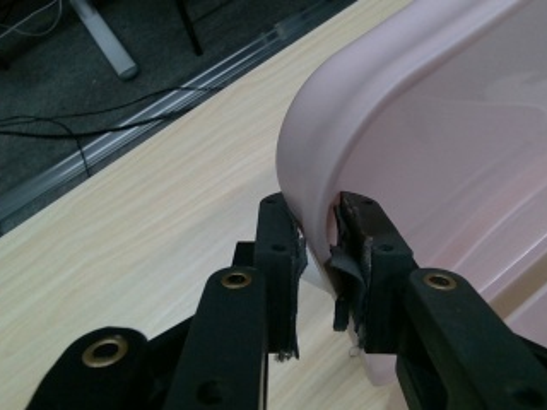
Which sits further from the lens, the point at (64, 323) or the point at (152, 139)? Tell me briefly. the point at (152, 139)
Which sits further from the lens, the point at (24, 175) or the point at (209, 361)? Tell me briefly. the point at (24, 175)
Which sits further from the lens, the point at (24, 127) or the point at (262, 99)? Tell me briefly. the point at (24, 127)
distance camera the point at (264, 190)
Tell me briefly. Close to 36.3 centimetres.
What is the distance between the point at (24, 175) and the point at (152, 139), measured point to point? Answer in a sentence. It's about 104.3 centimetres.
Could you work out the distance between the point at (24, 127) and the point at (264, 190)? Tell me briefly. Around 127.8 centimetres.
I need the actual distance from the point at (262, 99) to the point at (209, 361), not the on-screen one. Answer in a sentence. I get 38.1 centimetres.
